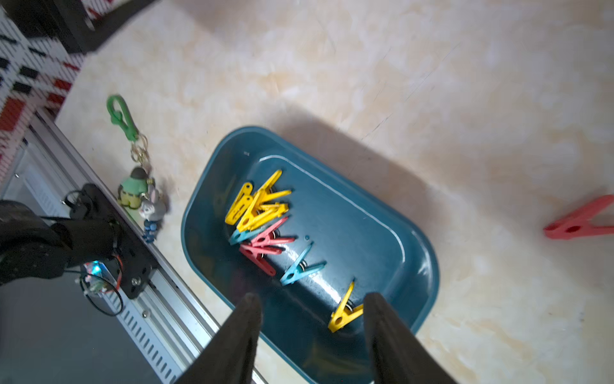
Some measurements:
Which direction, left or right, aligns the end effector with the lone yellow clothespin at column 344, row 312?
right

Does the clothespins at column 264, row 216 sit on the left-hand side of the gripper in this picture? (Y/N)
Y

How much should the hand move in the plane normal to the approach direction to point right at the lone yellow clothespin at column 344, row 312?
right by 0.039 metres, then down by 0.135 metres

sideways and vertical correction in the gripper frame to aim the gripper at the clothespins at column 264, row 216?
left by 0.056 metres, then down by 0.058 metres

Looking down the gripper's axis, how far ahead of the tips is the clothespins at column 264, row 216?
0.161 metres

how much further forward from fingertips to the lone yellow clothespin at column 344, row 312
0.096 metres

